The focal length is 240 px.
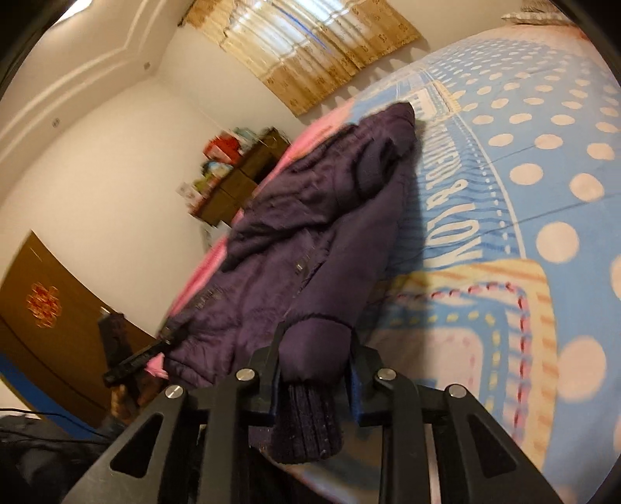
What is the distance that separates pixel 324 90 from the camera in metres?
1.742

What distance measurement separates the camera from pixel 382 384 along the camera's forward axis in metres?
0.072

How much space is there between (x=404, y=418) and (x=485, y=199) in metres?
0.150

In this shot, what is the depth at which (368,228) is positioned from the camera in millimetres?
146

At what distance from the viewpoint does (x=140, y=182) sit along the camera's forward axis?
1.639 m

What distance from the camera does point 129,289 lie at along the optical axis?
145.2 cm

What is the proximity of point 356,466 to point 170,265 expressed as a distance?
2061mm

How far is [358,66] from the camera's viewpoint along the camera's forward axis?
4.814 feet

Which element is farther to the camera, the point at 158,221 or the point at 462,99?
the point at 158,221

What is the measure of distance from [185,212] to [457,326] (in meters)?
2.276

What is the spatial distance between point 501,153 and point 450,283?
132mm

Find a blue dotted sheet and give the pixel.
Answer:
[543, 163]

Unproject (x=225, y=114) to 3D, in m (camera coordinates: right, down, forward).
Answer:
(-1.013, -1.745, 2.198)

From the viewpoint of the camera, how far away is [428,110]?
0.291 metres

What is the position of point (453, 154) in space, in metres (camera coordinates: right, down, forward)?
(0.136, -0.109, 0.183)

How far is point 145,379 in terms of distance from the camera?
27.5 centimetres

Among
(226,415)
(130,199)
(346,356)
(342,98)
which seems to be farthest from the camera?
(342,98)

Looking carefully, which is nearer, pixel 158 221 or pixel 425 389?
pixel 425 389
